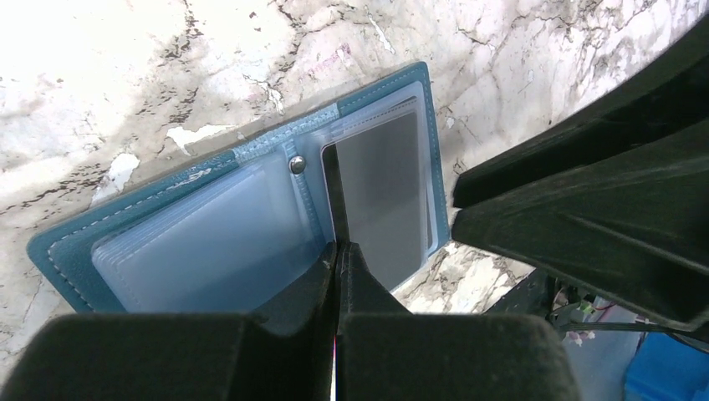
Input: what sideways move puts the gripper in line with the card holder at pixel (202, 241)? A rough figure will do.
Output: 4 cm left, more or less.
